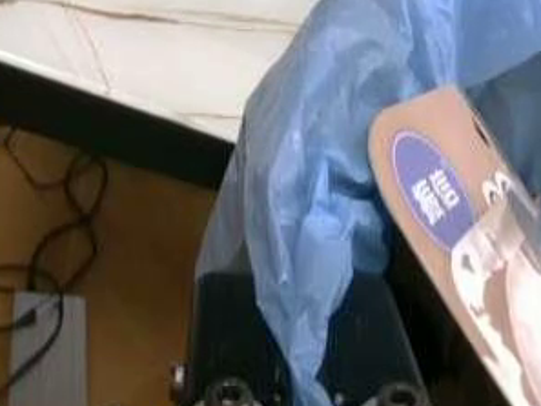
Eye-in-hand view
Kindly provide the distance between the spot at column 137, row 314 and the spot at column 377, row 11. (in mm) 1111mm
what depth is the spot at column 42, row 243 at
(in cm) 119.3cm
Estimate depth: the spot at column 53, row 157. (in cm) 132.5cm
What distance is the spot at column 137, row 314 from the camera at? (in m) 1.192m
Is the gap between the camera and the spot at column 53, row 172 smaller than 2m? yep
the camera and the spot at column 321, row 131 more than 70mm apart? yep
